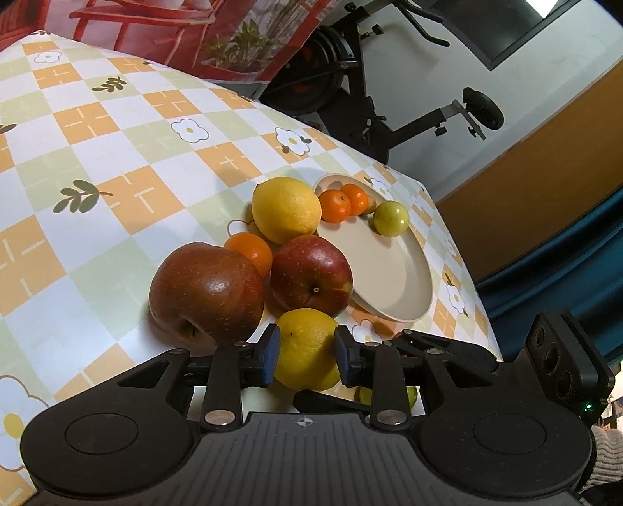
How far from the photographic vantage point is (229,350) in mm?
101

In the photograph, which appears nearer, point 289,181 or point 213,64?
point 289,181

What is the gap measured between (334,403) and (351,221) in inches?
9.58

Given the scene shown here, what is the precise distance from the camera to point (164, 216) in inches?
8.06

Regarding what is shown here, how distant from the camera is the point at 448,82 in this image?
1091 mm

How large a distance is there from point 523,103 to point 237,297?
60.85 inches

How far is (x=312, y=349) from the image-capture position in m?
0.15

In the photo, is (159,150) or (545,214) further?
(545,214)

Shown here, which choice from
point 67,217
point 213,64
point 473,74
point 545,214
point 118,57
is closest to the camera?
point 67,217

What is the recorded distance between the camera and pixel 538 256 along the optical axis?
742mm

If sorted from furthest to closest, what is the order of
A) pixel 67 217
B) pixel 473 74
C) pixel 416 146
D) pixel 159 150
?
pixel 416 146
pixel 473 74
pixel 159 150
pixel 67 217

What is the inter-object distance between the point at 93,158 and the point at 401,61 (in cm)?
149.5

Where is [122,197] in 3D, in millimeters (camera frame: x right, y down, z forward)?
(-140, -51, 187)

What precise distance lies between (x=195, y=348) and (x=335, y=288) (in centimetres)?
10.3

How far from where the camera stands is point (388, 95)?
1267mm

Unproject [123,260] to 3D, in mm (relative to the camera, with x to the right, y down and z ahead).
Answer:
(-122, -2, 169)

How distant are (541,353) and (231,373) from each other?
203mm

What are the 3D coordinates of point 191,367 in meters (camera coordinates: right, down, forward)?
(-0.040, 0.037, 0.093)

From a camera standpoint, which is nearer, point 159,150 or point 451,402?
point 451,402

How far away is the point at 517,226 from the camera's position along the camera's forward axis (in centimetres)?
76.0

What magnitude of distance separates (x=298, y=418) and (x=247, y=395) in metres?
0.13

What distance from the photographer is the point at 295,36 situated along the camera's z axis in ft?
3.01

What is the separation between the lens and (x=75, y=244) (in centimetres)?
14.9
